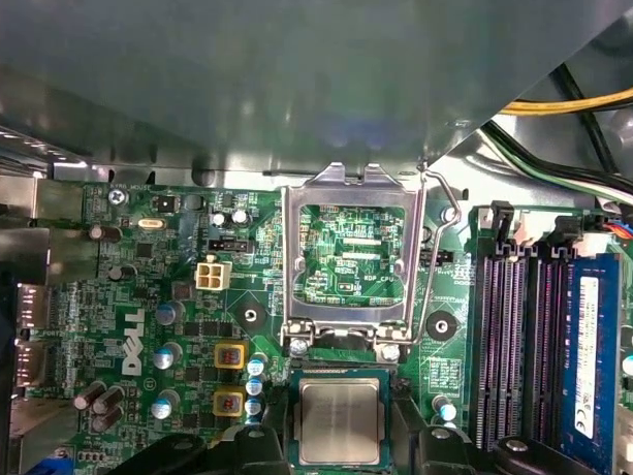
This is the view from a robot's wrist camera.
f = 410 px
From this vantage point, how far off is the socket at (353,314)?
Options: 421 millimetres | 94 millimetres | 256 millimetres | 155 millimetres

155 millimetres

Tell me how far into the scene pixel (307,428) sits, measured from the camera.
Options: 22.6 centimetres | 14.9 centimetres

14.9 centimetres

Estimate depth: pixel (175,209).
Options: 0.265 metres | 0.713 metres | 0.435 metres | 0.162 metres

0.162 metres

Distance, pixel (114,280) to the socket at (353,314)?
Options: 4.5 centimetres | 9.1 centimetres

9.1 centimetres

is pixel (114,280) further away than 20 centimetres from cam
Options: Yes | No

No

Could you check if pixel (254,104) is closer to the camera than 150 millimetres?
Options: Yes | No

Yes

